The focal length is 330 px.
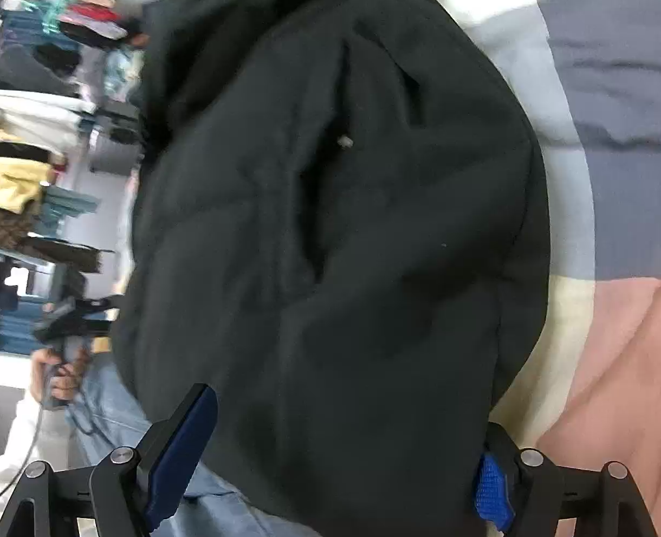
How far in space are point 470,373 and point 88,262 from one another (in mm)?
1627

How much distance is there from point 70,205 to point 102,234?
0.499 meters

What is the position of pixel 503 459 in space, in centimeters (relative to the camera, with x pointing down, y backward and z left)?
(5.4, -7.5, -5.1)

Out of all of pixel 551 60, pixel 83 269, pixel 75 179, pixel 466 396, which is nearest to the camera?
pixel 466 396

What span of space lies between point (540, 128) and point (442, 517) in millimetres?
165

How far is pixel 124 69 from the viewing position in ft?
5.180

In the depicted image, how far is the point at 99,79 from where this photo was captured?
154.8 cm

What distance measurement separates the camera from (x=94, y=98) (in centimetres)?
149.3

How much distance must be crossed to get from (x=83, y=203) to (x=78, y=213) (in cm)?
7.6

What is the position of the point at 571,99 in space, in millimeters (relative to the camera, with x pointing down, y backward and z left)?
(-85, -113, -115)

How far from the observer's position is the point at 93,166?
189.2cm

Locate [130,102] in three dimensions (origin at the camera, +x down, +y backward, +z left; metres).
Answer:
(-1.095, -1.652, 1.255)

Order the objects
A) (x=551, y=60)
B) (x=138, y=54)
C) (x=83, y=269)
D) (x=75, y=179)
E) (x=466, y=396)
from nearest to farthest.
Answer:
1. (x=466, y=396)
2. (x=551, y=60)
3. (x=83, y=269)
4. (x=138, y=54)
5. (x=75, y=179)

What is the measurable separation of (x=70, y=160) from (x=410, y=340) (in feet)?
8.832

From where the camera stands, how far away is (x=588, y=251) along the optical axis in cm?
10.6

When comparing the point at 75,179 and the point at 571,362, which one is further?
the point at 75,179

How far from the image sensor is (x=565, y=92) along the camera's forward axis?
0.377 feet

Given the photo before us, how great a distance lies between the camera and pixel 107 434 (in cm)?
30.2

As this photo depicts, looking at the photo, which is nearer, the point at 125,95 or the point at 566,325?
the point at 566,325

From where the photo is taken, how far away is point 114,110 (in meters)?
1.557

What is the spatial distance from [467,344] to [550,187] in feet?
0.270

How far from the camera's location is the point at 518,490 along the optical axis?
6.3 cm

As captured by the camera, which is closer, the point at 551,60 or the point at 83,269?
the point at 551,60
